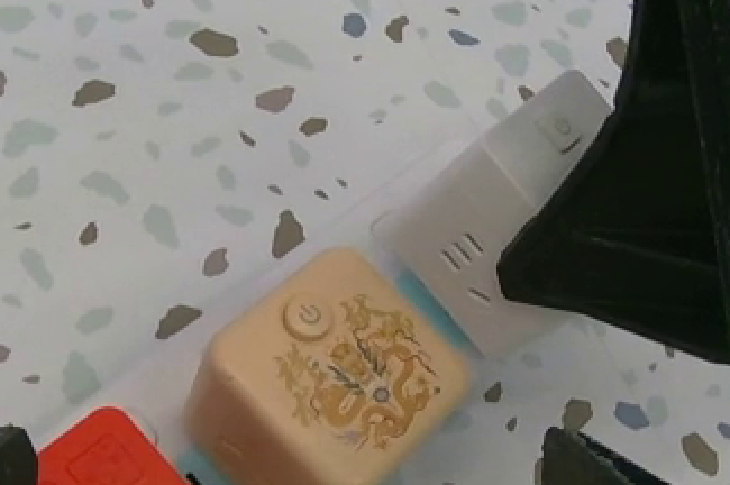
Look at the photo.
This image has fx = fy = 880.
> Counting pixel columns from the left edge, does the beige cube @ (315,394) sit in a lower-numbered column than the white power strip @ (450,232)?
yes
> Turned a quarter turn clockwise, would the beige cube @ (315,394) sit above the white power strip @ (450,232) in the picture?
yes
